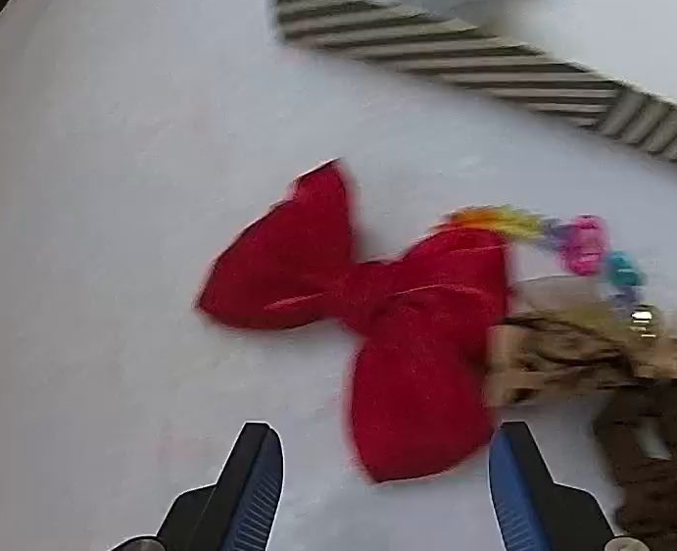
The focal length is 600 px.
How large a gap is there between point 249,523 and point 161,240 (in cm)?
14.2

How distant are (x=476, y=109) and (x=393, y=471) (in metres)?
0.15

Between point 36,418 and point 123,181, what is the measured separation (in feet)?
0.31

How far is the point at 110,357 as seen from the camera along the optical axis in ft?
0.66

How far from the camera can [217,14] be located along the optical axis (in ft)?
0.85

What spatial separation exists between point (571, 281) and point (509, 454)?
5.20 inches

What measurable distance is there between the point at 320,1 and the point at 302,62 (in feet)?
0.10

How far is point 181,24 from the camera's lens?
25.6 centimetres

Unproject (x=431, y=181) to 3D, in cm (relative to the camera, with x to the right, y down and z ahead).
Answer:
(3.6, -3.7, 23.2)

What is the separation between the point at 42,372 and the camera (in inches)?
7.73

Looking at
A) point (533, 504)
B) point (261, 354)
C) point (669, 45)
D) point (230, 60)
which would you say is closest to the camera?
point (533, 504)

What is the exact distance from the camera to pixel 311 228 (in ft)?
0.66

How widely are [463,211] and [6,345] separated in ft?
0.59

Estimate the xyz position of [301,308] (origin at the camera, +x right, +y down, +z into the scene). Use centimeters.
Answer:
(-1.2, 1.1, 19.8)

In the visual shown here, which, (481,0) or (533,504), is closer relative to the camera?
(533,504)

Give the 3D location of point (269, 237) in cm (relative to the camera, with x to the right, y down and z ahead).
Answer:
(-2.3, -1.3, 20.4)

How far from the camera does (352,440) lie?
0.19m

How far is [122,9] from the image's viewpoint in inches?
10.19

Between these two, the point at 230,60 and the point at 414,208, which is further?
the point at 230,60

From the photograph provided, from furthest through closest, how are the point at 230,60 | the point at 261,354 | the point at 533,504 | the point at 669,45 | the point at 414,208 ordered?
the point at 669,45, the point at 230,60, the point at 414,208, the point at 261,354, the point at 533,504

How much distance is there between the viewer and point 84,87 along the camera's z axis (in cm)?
24.1

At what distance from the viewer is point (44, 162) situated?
22.7 centimetres

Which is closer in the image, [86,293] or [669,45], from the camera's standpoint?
[86,293]
